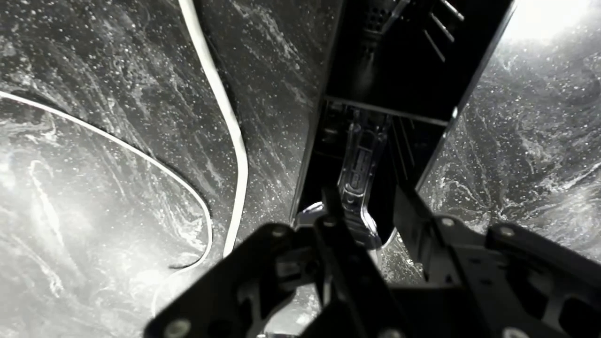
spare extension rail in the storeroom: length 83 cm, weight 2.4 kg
(1) Looking at this photo, what's the depth of point 445,128, in centimeters? Return JSON.
Solution: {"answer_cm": 15.8}
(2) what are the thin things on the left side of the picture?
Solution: They look like white cables or cords.
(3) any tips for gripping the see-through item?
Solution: Close on its narrow part gently, since it looks smooth and could slip.
(4) Does the scoop at 359,173 appear closer to the camera than point 178,275 in this picture? Return JSON.
Solution: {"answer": true}
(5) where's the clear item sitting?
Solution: in the black open container
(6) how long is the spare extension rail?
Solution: The spare extension rail is 83 cm long.
